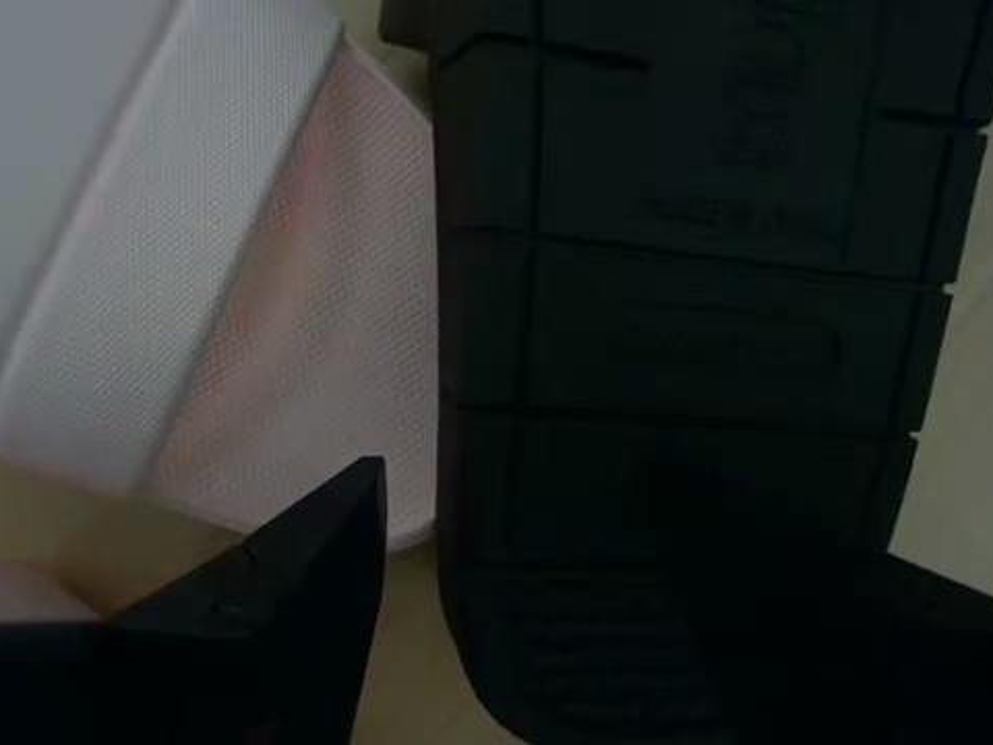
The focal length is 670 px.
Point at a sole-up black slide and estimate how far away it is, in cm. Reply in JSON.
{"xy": [708, 154], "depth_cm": 9.3}
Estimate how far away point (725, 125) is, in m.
0.092
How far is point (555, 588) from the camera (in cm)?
10.1
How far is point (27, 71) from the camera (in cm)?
9.8
